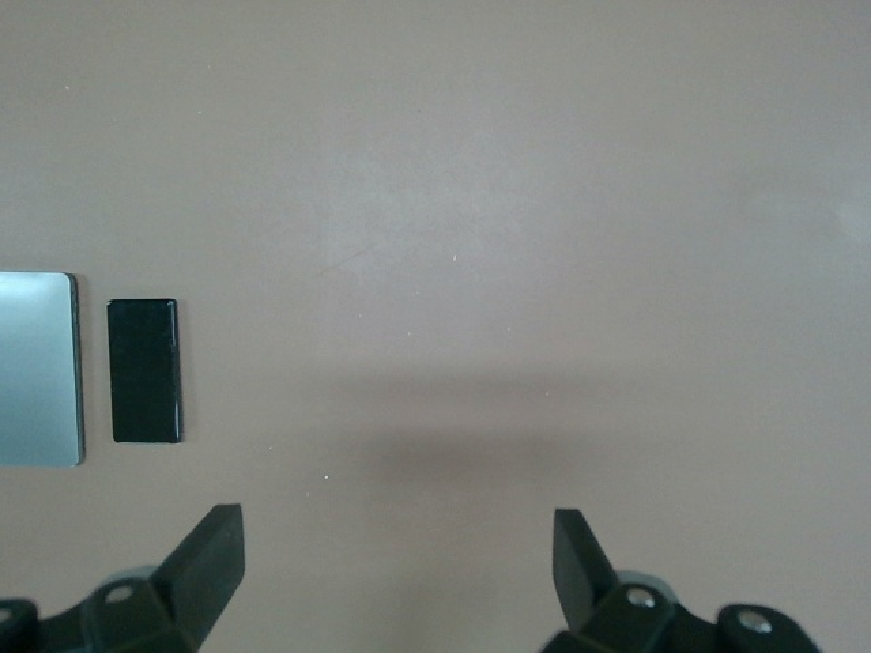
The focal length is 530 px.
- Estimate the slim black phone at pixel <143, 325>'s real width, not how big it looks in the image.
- 7.6cm
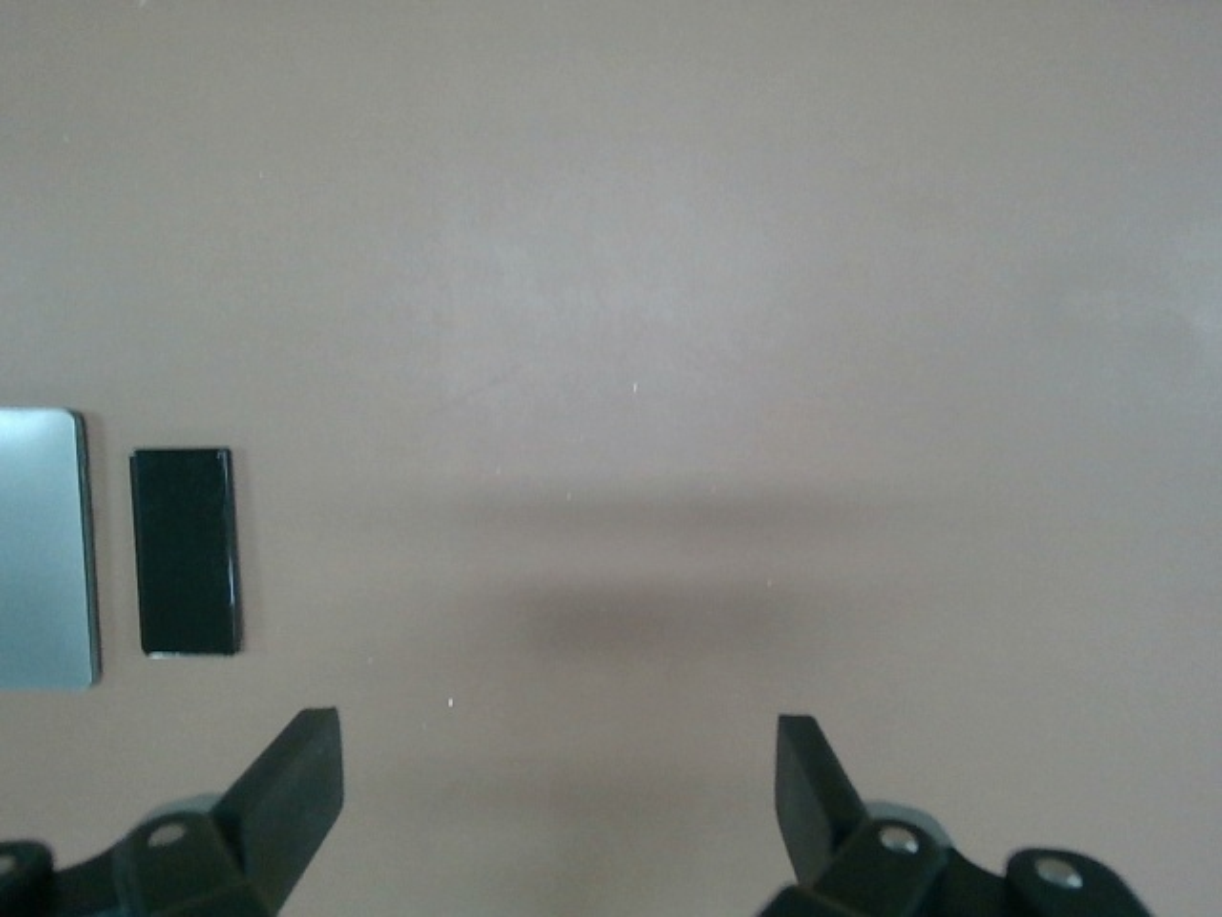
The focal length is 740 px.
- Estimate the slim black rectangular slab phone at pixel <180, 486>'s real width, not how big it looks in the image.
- 7.4cm
